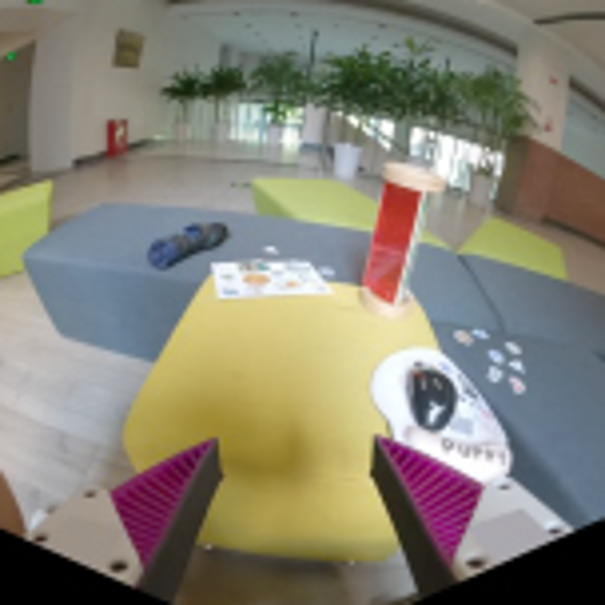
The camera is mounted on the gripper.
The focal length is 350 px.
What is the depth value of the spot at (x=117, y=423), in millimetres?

roughly 780 mm

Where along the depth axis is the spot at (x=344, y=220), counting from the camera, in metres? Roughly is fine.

roughly 1.17 m

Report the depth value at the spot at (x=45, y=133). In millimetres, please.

roughly 3373 mm

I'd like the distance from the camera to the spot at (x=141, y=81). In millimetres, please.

roughly 4509 mm

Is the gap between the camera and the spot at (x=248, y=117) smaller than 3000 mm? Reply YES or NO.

NO

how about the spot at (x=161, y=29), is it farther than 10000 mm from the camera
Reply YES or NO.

NO

